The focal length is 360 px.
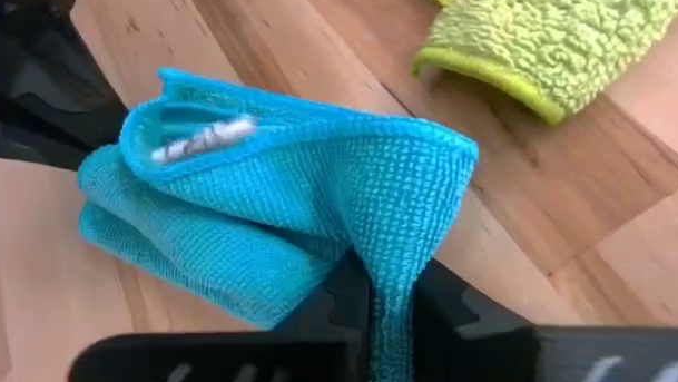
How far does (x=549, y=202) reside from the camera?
9.3cm

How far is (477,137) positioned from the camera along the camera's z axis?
0.342 feet

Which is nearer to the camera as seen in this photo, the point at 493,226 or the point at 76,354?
the point at 493,226

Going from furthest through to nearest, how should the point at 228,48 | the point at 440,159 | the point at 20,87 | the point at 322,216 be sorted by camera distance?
the point at 228,48
the point at 20,87
the point at 322,216
the point at 440,159

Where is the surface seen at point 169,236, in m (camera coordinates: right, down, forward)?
(-0.054, 0.015, 0.117)

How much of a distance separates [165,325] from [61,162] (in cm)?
7.5

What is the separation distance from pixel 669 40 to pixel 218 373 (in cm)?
12.3

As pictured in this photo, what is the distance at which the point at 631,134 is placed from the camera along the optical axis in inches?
3.47

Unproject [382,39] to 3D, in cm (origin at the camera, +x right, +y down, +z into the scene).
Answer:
(1.5, -5.2, 12.4)

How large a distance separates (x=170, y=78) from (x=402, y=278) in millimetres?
109

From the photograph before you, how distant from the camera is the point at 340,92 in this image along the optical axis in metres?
0.126

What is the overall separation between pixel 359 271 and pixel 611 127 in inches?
2.93

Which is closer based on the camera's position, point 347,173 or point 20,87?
point 347,173

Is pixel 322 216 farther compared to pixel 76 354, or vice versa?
pixel 76 354

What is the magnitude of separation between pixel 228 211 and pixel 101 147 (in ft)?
0.244

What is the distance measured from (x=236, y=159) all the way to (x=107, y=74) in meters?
0.127

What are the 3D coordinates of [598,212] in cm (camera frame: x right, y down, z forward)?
(6.5, 0.5, 8.8)

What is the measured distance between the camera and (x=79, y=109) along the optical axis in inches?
5.35

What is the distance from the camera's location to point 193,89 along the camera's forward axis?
0.130 m

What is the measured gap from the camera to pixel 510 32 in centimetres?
9.1

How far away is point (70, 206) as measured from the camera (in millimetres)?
179

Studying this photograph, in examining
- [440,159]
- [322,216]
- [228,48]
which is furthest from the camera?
[228,48]

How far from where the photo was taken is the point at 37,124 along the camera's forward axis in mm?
133
